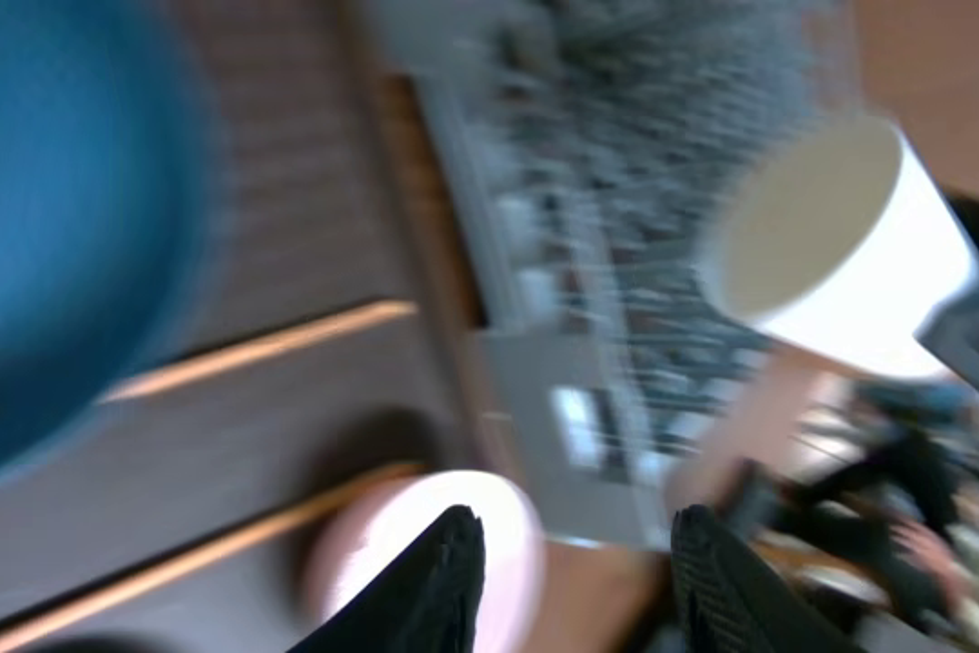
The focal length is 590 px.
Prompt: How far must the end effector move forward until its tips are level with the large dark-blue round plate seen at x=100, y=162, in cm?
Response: Close to 14.3 centimeters.

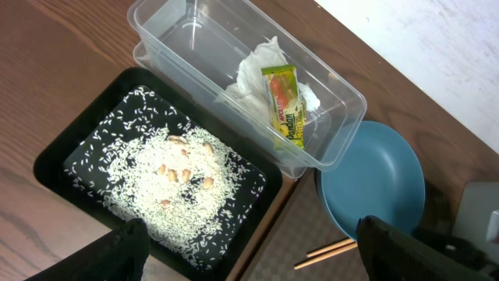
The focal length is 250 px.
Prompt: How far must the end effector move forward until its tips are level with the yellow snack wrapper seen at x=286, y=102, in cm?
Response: Close to 31.3 centimeters.

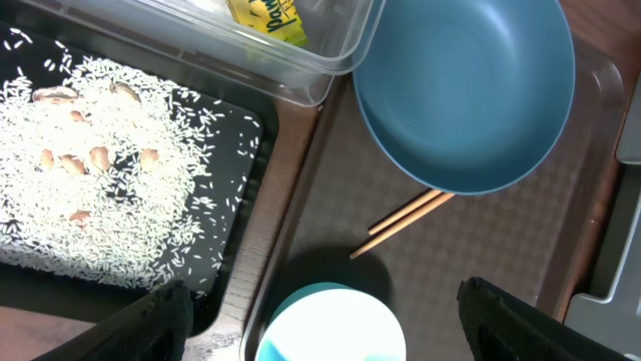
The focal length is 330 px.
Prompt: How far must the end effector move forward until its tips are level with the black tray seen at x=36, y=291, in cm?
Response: Close to 10.8 centimeters.

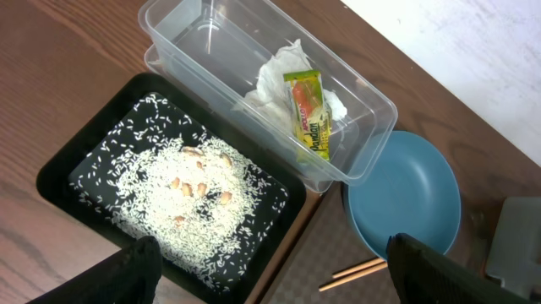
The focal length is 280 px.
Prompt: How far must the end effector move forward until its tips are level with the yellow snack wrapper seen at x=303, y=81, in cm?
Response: Close to 32.5 centimeters.

